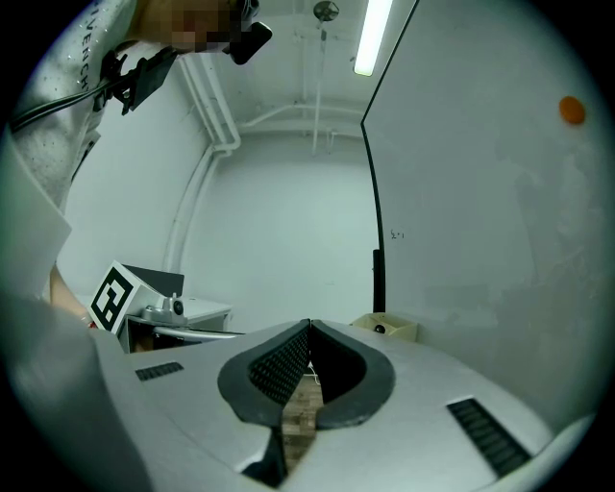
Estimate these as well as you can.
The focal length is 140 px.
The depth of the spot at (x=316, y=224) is 184 centimeters.
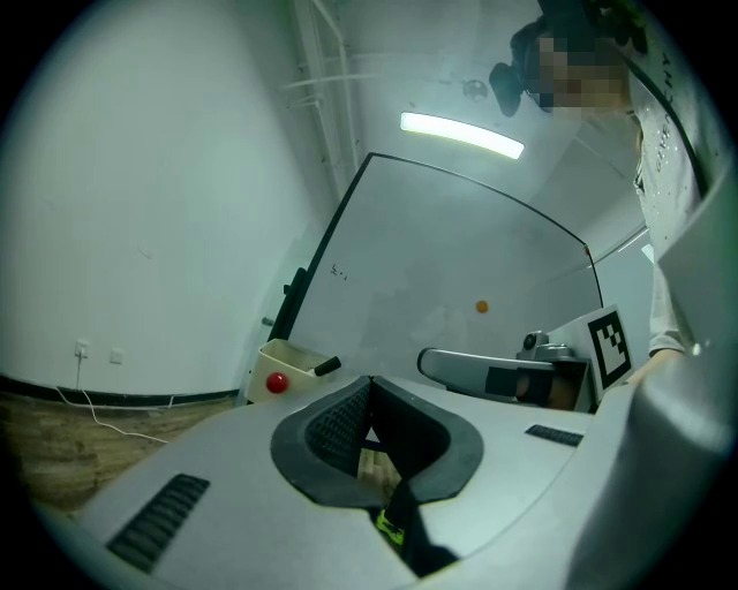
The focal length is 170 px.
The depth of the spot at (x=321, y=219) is 284 centimeters.
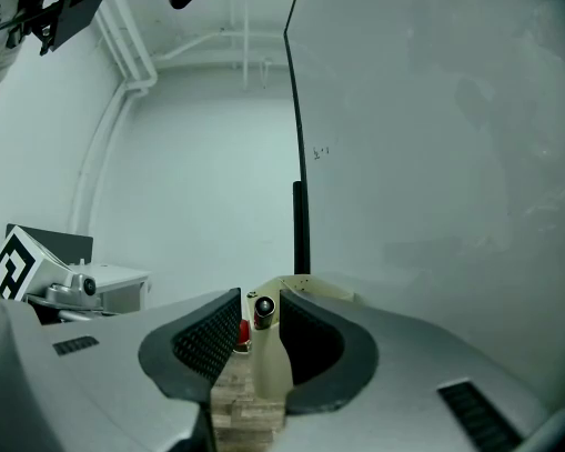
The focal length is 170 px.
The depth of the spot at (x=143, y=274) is 122 centimeters.
